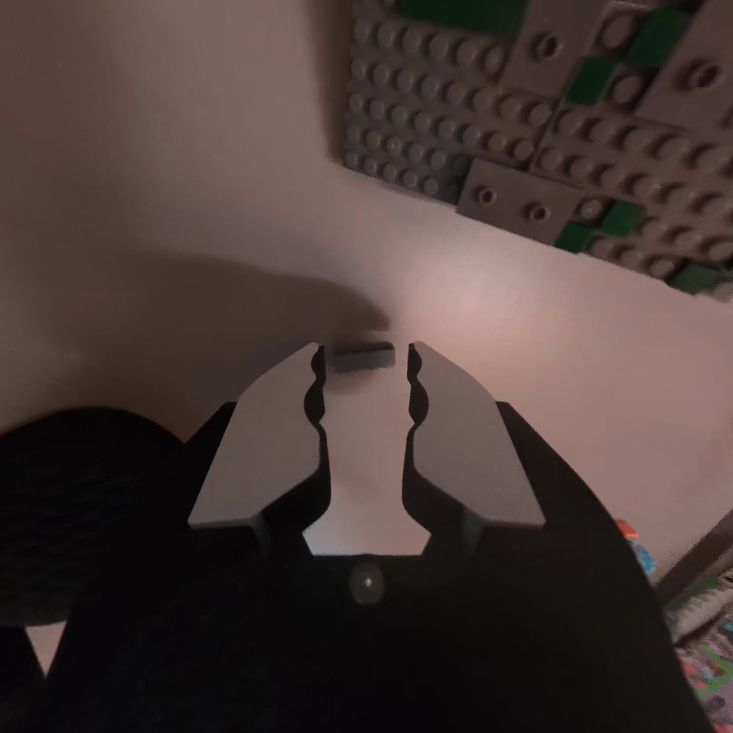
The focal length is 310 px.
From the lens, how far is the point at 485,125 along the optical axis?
86mm

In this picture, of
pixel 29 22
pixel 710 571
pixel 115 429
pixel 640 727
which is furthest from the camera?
pixel 710 571

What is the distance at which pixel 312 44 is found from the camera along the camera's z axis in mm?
109

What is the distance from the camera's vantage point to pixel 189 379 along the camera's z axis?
160 mm

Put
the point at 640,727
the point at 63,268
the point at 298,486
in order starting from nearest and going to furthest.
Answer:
the point at 640,727
the point at 298,486
the point at 63,268

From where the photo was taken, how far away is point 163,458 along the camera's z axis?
166 mm

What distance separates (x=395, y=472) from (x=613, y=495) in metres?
0.18

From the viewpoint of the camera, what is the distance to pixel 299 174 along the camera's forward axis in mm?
126

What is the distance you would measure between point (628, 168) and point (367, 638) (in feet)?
0.37

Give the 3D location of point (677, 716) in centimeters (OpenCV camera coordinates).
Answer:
(4.1, 4.6, 4.0)

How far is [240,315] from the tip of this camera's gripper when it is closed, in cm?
6.3

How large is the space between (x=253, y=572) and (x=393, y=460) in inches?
6.24

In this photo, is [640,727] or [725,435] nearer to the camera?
[640,727]

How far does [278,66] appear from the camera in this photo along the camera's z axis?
0.11 m

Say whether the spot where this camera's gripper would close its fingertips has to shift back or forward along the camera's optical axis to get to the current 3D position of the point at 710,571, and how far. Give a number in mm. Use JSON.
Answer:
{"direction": "forward", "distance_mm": 178}

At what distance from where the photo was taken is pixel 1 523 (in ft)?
0.53

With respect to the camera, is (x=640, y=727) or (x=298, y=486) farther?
(x=298, y=486)

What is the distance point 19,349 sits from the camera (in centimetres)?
14.4

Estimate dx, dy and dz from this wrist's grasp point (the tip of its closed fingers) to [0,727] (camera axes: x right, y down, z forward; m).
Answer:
(-0.454, 0.456, 0.237)

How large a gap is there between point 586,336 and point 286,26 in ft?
0.65

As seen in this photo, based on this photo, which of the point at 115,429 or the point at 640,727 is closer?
the point at 640,727

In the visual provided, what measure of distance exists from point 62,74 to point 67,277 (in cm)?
7.2

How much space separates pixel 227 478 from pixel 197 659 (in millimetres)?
33

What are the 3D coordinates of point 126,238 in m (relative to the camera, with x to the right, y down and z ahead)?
(-0.101, -0.054, 0.129)

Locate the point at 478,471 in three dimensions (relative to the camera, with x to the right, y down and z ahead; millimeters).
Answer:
(26, 25, 72)

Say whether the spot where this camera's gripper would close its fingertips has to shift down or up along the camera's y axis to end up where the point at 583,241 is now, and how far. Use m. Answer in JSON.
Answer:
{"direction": "up", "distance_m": 0.028}

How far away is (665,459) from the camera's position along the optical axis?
23.3cm
